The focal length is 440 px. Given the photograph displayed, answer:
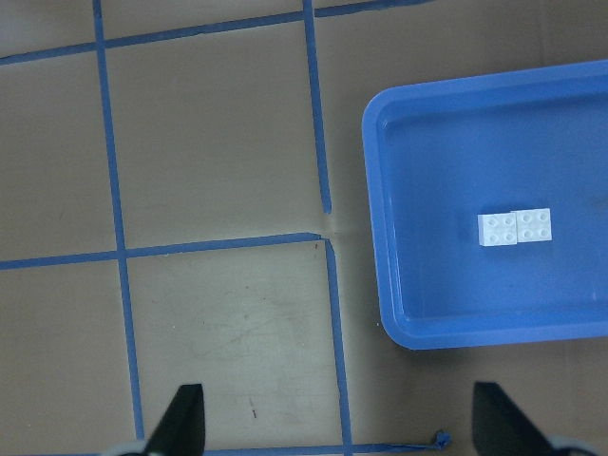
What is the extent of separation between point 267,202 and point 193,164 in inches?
3.70

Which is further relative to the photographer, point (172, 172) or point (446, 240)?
point (172, 172)

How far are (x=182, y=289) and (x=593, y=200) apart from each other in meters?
0.45

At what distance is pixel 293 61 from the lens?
476 mm

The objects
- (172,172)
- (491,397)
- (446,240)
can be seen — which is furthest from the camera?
(172,172)

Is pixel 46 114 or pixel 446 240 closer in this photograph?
pixel 446 240

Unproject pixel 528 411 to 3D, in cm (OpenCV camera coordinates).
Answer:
(23.3, 19.1, 46.1)

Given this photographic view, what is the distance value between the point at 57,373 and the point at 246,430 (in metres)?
0.23

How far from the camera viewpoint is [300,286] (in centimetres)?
48.3

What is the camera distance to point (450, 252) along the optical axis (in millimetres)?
463

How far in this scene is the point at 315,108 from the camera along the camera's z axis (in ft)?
1.56

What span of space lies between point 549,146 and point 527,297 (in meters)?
0.16

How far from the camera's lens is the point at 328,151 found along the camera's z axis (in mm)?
475

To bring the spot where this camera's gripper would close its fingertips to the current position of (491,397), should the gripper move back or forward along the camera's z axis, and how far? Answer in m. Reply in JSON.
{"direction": "back", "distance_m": 0.028}

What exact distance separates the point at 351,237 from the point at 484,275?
0.14 meters

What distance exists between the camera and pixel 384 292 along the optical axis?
44.0cm

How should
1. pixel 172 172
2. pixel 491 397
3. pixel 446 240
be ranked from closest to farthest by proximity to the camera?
pixel 491 397 → pixel 446 240 → pixel 172 172

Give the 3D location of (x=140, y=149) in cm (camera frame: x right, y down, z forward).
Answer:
(-18.8, -9.1, 49.8)

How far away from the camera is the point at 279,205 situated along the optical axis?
48.3 cm

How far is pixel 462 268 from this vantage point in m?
0.46

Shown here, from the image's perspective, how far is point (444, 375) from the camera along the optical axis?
1.540ft

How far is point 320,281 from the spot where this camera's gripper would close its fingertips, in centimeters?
32.1

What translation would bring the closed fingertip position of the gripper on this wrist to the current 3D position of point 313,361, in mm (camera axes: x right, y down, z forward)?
(-5, 87, 324)

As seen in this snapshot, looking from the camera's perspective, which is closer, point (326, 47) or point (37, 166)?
point (326, 47)

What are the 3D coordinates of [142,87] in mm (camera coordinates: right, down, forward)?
(-184, -160, 495)

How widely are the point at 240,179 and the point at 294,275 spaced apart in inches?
4.82

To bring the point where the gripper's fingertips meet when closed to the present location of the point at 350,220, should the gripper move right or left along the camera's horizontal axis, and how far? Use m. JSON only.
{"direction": "right", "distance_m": 0.035}
